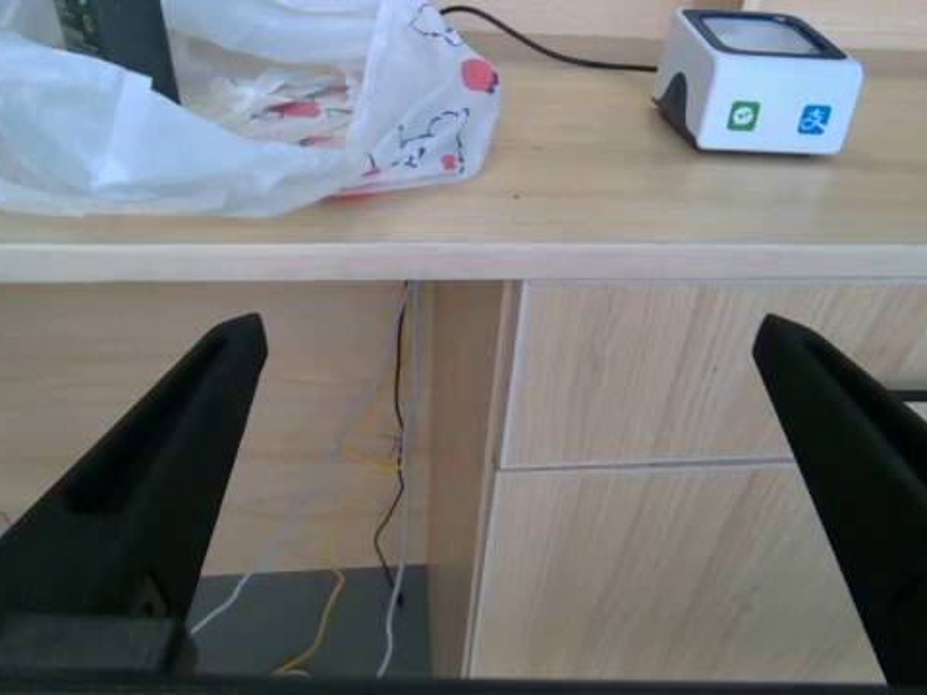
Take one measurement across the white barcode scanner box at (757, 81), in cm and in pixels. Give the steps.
Real span ≈ 12.6 cm
Endpoints: (658, 77), (860, 86)
Span in the image = √((860 - 658)² + (86 - 77)²) = 202 px
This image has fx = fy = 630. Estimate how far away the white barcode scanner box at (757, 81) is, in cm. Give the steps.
Depth = focal length · real span / span in the image = 630 · 12.6 / 202 = 39.3 cm
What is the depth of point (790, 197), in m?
0.34
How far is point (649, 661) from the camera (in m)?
0.55
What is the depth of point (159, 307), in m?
0.80
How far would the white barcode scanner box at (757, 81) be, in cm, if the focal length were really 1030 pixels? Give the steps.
Depth = focal length · real span / span in the image = 1030 · 12.6 / 202 = 64.2 cm
